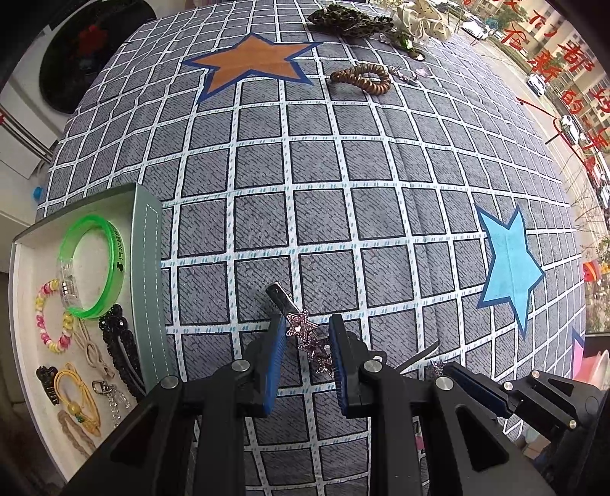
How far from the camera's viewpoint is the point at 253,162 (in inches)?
6.05

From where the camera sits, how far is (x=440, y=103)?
190 millimetres

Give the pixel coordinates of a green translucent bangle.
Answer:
(92,267)

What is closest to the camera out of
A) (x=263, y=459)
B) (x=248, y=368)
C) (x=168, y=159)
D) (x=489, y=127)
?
(x=248, y=368)

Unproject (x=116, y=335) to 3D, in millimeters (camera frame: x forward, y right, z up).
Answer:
(114, -129, -50)

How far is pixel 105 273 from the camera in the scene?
0.124 meters

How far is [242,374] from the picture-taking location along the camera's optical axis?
2.93 inches

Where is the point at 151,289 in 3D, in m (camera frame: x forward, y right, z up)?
(0.117, -0.093, -0.017)

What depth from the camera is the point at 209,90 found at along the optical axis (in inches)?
6.52

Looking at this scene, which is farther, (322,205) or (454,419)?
(322,205)

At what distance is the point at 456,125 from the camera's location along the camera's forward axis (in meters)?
0.185

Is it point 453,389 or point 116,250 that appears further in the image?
point 116,250

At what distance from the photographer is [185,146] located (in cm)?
15.2

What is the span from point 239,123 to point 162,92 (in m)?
0.115

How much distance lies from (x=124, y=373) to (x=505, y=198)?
0.364 m

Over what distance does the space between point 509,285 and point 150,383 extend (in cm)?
27.8

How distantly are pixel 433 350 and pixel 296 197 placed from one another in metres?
0.142

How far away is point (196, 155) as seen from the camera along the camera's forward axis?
15.1cm
